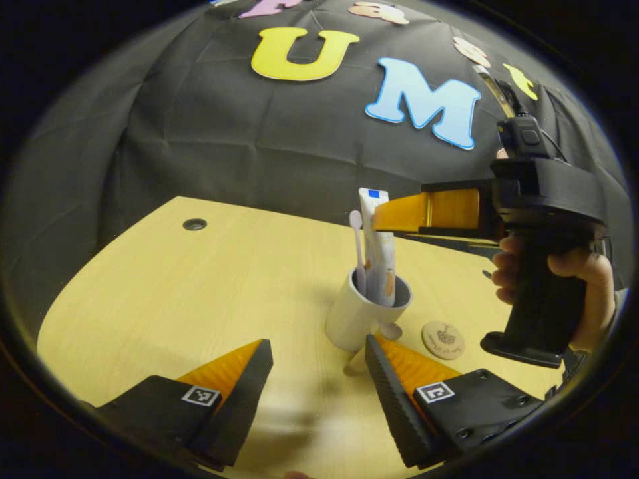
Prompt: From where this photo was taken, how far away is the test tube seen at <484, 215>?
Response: Not in view

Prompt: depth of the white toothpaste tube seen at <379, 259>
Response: About 8.8 in

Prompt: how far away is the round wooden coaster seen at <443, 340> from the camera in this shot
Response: About 11.0 in

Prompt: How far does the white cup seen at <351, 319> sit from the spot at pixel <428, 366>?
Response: About 5.5 in

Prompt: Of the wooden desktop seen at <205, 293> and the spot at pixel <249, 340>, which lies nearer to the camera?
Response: The spot at pixel <249, 340>

